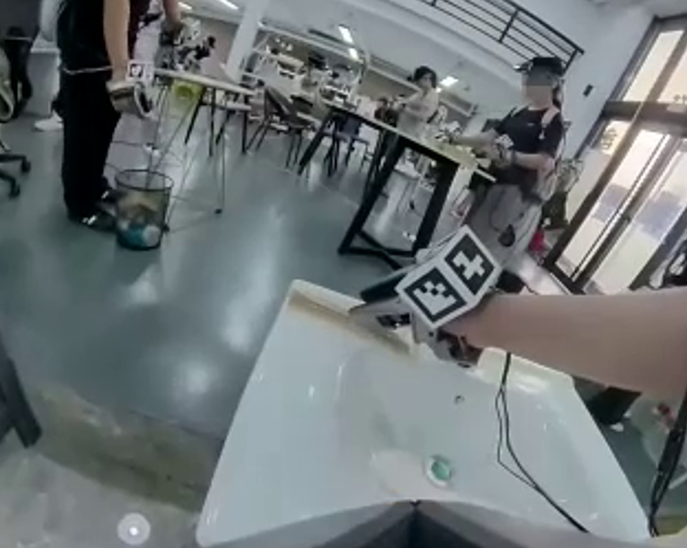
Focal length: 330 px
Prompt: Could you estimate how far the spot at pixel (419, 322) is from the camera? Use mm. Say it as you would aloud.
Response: three hundred sixty-four millimetres

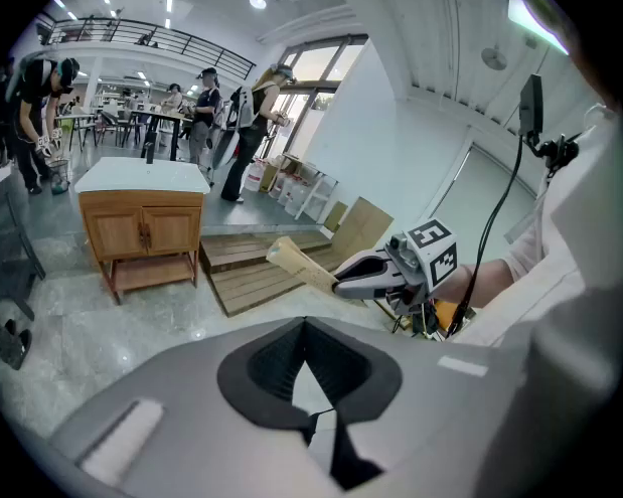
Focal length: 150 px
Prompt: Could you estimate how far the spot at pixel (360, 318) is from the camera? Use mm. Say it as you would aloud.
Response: one thousand five hundred eighty-two millimetres

